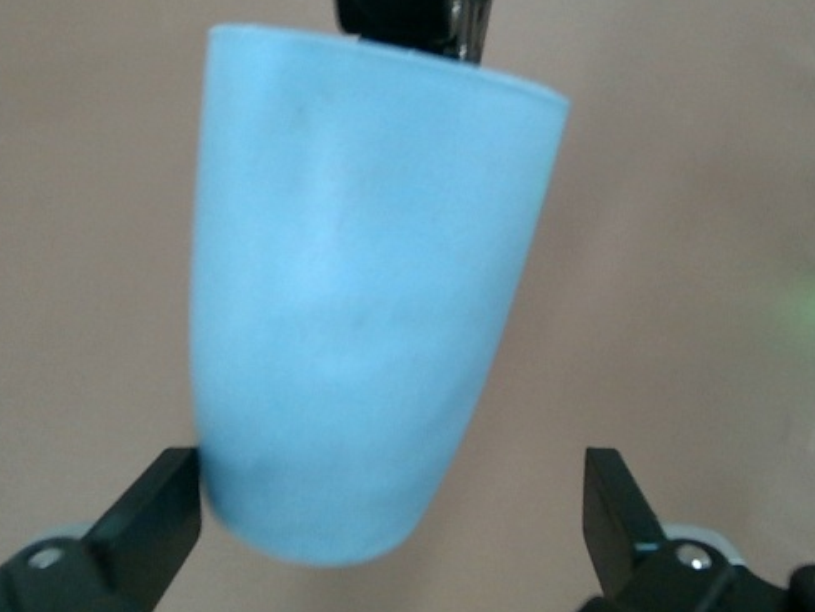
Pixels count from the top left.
[INFO] the light-blue cup seen at 374,175 distance from viewpoint: 0.113 metres
[INFO] vertical aim offset for the light-blue cup seen at 374,175, gripper frame: 0.078 metres up
